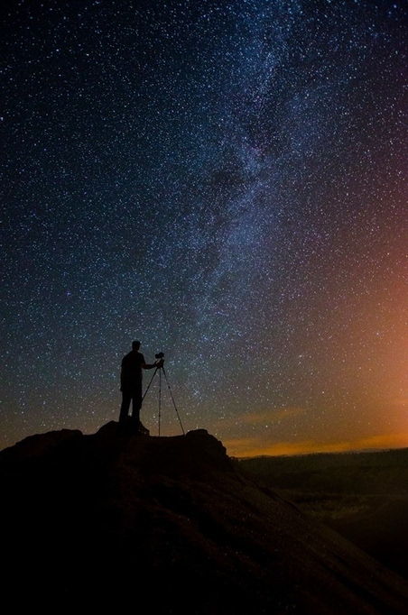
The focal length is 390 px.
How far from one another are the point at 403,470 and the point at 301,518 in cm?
2798

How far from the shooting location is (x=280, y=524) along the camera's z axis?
271 inches

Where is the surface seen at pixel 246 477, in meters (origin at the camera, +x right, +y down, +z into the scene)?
(1.00, 3.98, 9.20)

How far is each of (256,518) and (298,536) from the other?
3.28ft

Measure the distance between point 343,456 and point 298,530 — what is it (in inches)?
2285

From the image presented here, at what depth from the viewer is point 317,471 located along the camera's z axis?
34.6 m

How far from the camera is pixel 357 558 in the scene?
757cm

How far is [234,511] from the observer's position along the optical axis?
6273 millimetres

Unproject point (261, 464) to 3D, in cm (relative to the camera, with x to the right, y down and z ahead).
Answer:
(839, 2304, 5747)

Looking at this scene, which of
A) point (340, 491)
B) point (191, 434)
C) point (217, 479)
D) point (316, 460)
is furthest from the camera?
point (316, 460)

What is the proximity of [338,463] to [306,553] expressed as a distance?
42903mm

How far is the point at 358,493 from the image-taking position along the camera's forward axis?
25.0m

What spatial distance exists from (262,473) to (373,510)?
80.4 feet

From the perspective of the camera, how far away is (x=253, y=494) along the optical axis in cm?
784

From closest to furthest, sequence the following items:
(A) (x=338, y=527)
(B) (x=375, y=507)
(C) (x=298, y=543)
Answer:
1. (C) (x=298, y=543)
2. (A) (x=338, y=527)
3. (B) (x=375, y=507)

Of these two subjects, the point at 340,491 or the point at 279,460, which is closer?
the point at 340,491

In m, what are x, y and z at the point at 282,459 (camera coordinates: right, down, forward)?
(13.29, 25.89, 66.88)

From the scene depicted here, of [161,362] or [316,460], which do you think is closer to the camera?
[161,362]

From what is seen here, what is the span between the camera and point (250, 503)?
7074 mm

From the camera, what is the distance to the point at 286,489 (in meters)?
27.8

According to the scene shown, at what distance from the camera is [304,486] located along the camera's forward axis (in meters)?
28.9

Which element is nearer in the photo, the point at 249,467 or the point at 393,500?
the point at 393,500

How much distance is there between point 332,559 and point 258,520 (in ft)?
4.87
